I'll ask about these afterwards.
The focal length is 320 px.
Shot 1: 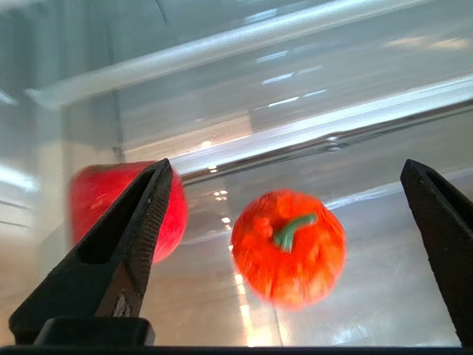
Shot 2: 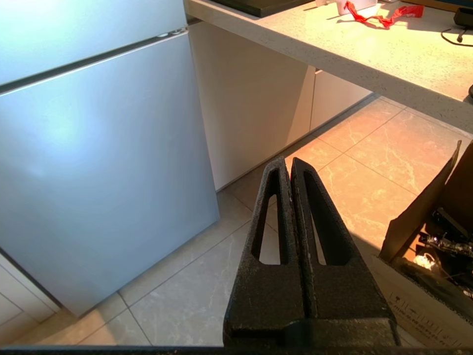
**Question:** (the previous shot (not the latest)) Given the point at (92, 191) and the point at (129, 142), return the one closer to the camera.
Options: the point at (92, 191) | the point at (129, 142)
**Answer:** the point at (92, 191)

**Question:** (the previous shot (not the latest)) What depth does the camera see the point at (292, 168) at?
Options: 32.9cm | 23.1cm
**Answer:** 32.9cm

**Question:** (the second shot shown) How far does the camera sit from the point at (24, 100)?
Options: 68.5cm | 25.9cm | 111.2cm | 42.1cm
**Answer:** 68.5cm

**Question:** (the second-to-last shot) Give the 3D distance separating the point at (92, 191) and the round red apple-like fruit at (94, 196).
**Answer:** 0.4cm

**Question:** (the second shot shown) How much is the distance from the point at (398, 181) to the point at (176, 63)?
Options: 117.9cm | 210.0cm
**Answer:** 117.9cm

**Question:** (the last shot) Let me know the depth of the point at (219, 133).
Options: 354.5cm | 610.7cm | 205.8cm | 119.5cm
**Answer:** 119.5cm

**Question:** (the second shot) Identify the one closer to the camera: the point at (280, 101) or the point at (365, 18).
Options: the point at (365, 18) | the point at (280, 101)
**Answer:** the point at (365, 18)

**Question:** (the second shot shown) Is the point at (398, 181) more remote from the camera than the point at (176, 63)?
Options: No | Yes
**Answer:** Yes

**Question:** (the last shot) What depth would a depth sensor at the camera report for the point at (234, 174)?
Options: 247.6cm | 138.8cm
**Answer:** 138.8cm

